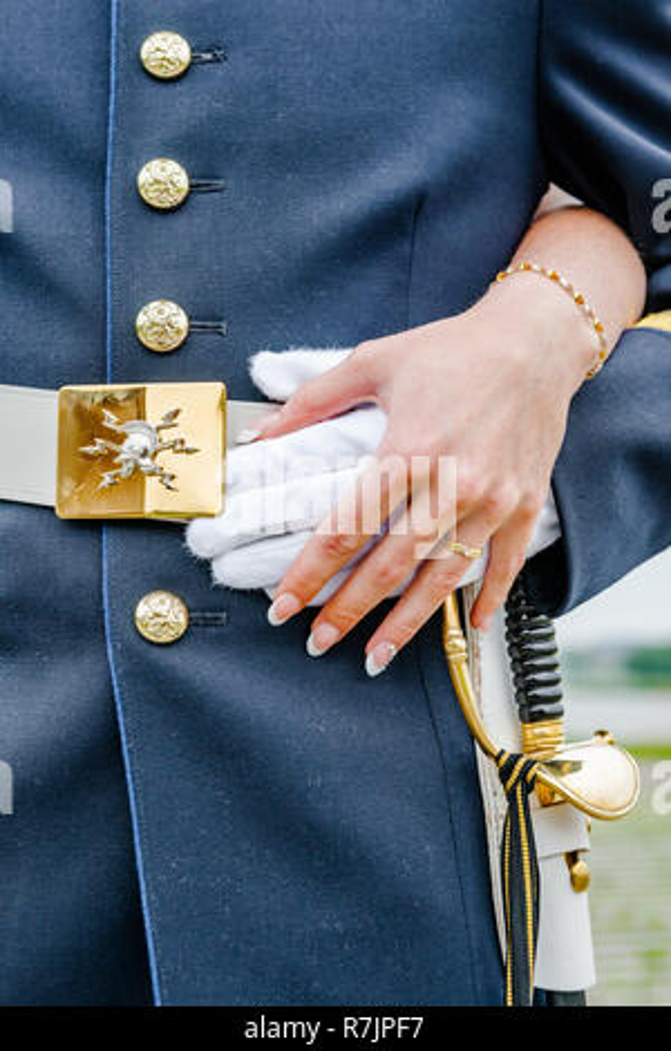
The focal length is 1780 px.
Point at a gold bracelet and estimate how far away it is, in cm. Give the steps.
Position in the image: (573, 298)
Opposite edges: (524, 262), (607, 356)
Size in the image = √((607 − 524)² + (356 − 262)²) = 125 px
Physical size ≈ 5.3 cm
Depth = focal length × physical size / size in the image = 1780 × 5.3 / 125 = 75.5 cm
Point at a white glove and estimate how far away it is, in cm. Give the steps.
Position in the image: (298, 484)
Opposite edges: (191, 524), (549, 497)
Size in the image = √((549 − 191)² + (524 − 497)²) = 359 px
Physical size ≈ 14.5 cm
Depth = focal length × physical size / size in the image = 1780 × 14.5 / 359 = 71.9 cm
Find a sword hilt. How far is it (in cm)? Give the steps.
Position in the image: (535, 674)
Opposite edges: (520, 580), (546, 754)
Size in the image = √((546 − 520)² + (754 − 580)²) = 176 px
Physical size ≈ 7.7 cm
Depth = focal length × physical size / size in the image = 1780 × 7.7 / 176 = 77.9 cm
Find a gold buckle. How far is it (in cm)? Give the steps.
Position in the image: (142, 450)
Opposite edges: (59, 461), (224, 441)
Size in the image = √((224 − 59)² + (461 − 441)²) = 166 px
Physical size ≈ 6.8 cm
Depth = focal length × physical size / size in the image = 1780 × 6.8 / 166 = 72.9 cm
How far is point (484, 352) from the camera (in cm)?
71.3
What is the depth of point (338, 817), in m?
0.72
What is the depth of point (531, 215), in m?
0.82
